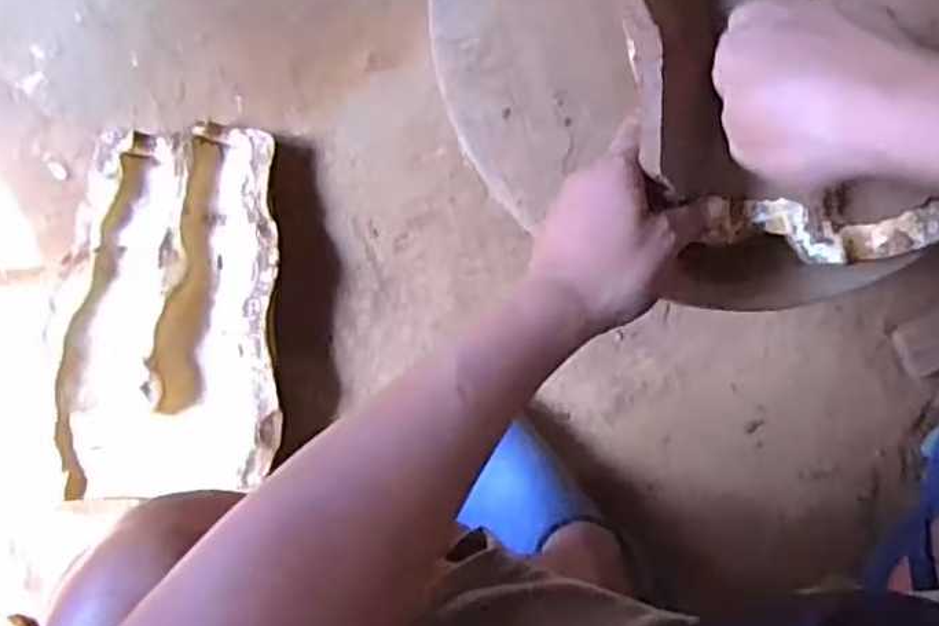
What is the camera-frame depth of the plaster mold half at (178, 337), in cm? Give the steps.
Edge pixels: (140, 131), (147, 498)
Actual span across the view ≈ 35.4 cm
Apparent span = √((147 - 140)² + (498 - 131)²) = 367 px
Focal length ≈ 770 px
Distance from the camera = focal length × actual span / apparent span = 770 × 35.4 / 367 = 74.3 cm
